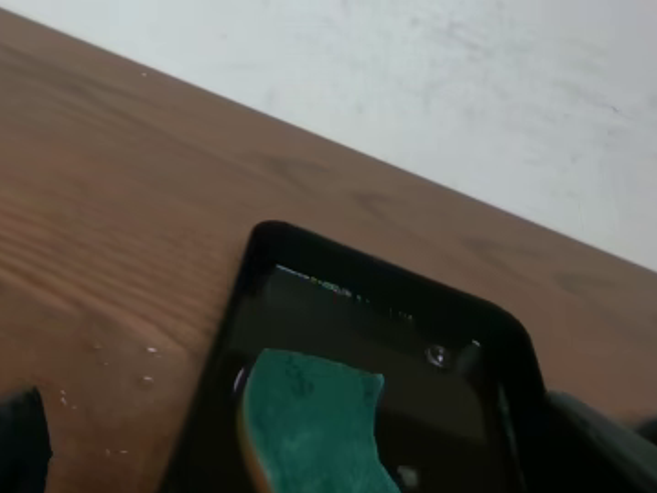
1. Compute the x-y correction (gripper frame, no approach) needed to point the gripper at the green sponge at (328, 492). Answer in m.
You'd move 0.017 m to the right and 0.143 m down.
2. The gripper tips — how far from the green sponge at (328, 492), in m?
The gap is 0.176 m.
